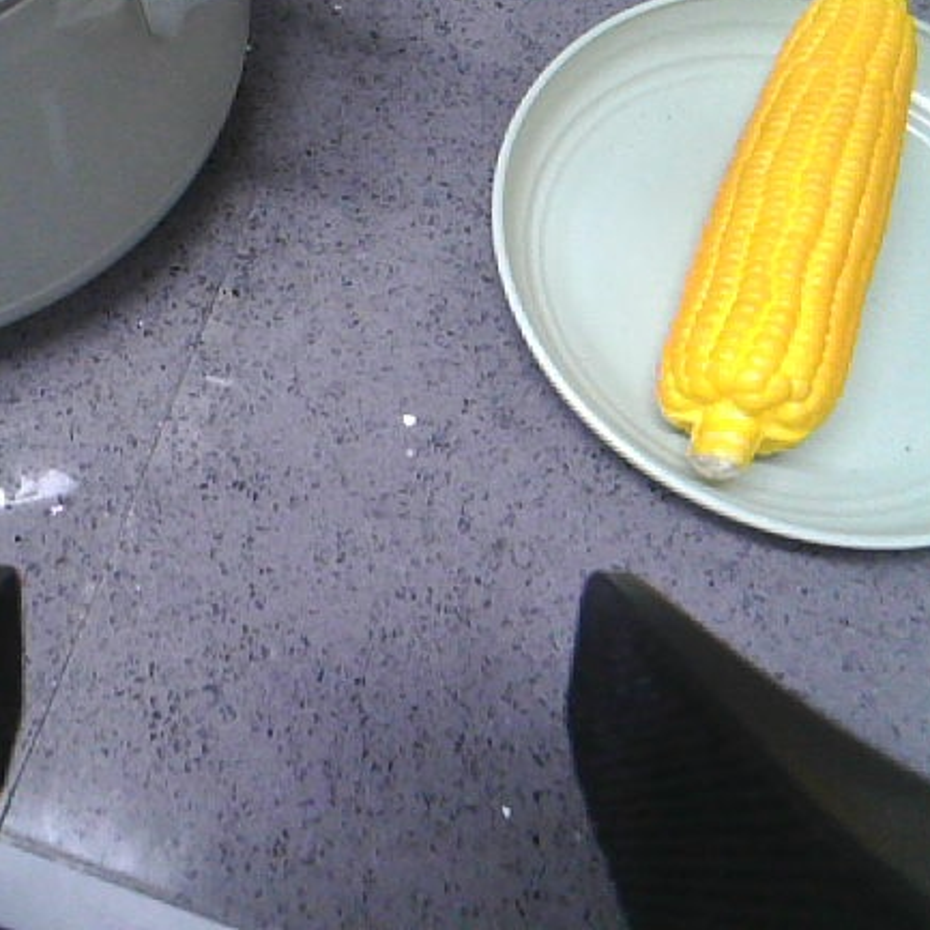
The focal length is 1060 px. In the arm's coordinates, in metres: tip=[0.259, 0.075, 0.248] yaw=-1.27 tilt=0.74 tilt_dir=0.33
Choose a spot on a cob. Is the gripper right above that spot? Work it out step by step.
Cob: at (767, 323)
Going straight down, the gripper lands at: (311, 738)
Error right in the image ≈ 0.124 m
Error up in the image ≈ 0.107 m
Image right, in the arm's axes = (cos(yaw), sin(yaw)) = (cos(-1.27), sin(-1.27)) = (0.296, -0.955)
Image up, in the arm's axes = (-sin(yaw), cos(yaw)) = (0.955, 0.296)
Move = error right * image right + error up * image up = 0.124 * (0.296, -0.955) + 0.107 * (0.955, 0.296) = (0.139, -0.087) m
New position = tip + move = (0.259, 0.075) + (0.139, -0.087) = (0.398, -0.012) m
Distance to move = sqrt(0.139^2 + (-0.087)^2) = 0.164 m
Lined up (within 0.02 m)? 0.164 >= 0.02, so no
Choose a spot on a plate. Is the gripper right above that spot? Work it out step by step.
Plate: at (619, 140)
Going straight down, the gripper lands at: (311, 738)
Error right in the image ≈ 0.104 m
Error up in the image ≈ 0.196 m
Image right, in the arm's axes = (cos(yaw), sin(yaw)) = (cos(-1.27), sin(-1.27)) = (0.296, -0.955)
Image up, in the arm's axes = (-sin(yaw), cos(yaw)) = (0.955, 0.296)
Move = error right * image right + error up * image up = 0.104 * (0.296, -0.955) + 0.196 * (0.955, 0.296) = (0.218, -0.041) m
New position = tip + move = (0.259, 0.075) + (0.218, -0.041) = (0.477, 0.034) m
Distance to move = sqrt(0.218^2 + (-0.041)^2) = 0.222 m
Lined up (within 0.02 m)? 0.222 >= 0.02, so no
